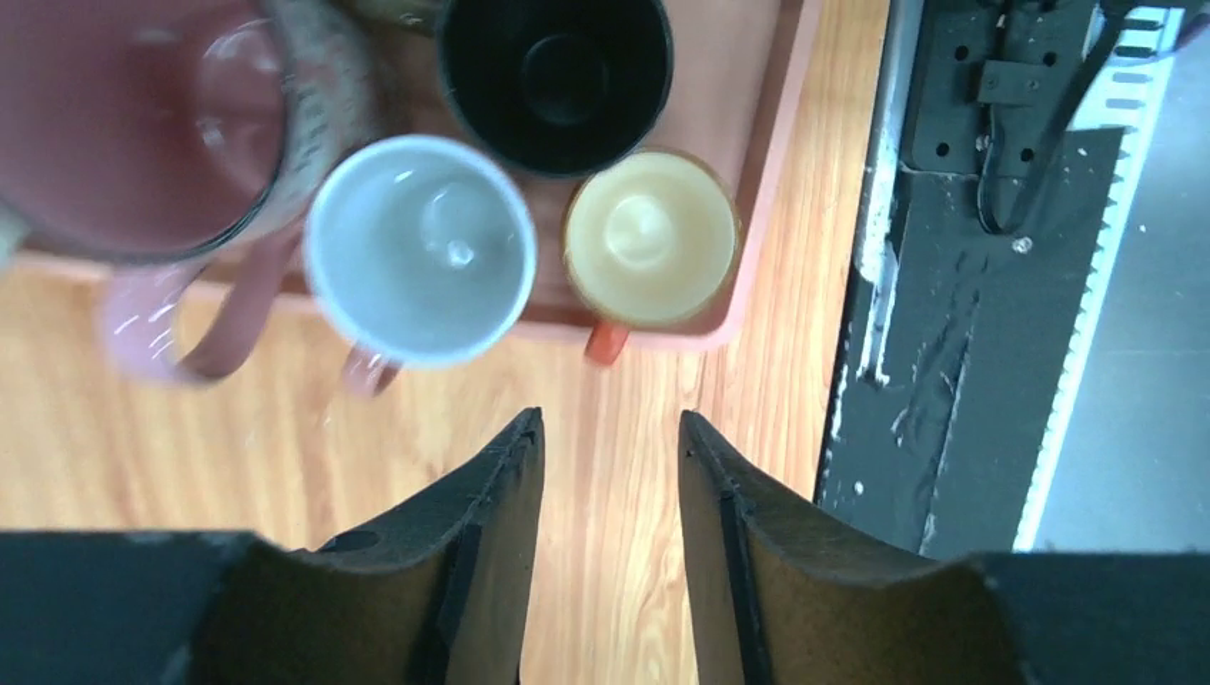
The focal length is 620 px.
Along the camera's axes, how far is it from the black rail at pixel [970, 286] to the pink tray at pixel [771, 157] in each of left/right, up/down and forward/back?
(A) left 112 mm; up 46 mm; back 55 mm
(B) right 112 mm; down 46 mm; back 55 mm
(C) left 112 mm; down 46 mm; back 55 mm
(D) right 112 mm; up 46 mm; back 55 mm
A
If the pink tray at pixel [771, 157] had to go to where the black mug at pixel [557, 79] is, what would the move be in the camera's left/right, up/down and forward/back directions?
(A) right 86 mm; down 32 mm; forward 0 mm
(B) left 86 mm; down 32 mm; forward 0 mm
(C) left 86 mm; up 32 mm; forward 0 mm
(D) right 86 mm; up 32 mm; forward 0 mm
C
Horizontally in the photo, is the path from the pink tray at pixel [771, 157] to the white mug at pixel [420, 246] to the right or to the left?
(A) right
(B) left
B
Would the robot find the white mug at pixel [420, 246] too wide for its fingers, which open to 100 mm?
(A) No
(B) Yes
A
